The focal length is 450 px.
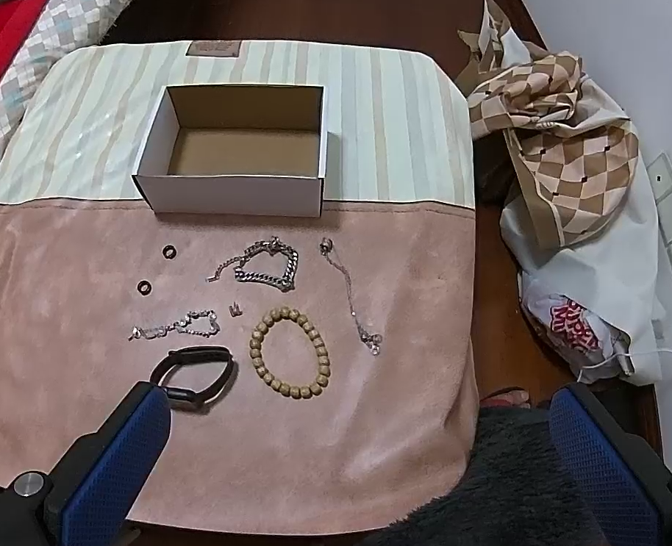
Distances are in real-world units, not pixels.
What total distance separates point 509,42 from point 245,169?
0.804 m

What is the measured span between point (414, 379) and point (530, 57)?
0.937 m

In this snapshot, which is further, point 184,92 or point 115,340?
point 184,92

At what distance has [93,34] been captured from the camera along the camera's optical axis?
0.609 m

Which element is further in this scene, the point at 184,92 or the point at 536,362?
the point at 536,362

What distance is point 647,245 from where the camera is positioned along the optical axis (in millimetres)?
730

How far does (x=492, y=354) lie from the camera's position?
2.870 ft

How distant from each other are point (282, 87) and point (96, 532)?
44.1cm

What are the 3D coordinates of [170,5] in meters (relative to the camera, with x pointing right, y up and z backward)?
(-0.572, 0.890, -1.261)

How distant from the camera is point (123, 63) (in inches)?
21.17

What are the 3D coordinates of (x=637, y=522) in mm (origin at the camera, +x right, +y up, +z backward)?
(55, -48, -61)

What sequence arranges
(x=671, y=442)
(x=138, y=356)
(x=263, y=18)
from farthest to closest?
1. (x=263, y=18)
2. (x=671, y=442)
3. (x=138, y=356)

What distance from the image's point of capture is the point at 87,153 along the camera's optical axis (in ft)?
1.554

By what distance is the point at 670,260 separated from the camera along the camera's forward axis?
714mm

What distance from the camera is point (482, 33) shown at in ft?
3.038

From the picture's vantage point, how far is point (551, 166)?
810 mm

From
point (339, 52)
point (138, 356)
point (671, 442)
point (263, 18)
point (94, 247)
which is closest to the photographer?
point (138, 356)

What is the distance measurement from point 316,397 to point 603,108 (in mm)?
813

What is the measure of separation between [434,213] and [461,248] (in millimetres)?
46

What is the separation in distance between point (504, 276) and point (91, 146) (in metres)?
0.822

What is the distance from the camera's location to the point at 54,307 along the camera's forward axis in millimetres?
402

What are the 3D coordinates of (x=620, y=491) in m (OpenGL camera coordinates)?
(0.055, -0.044, -0.069)

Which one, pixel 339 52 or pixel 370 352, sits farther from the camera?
pixel 339 52
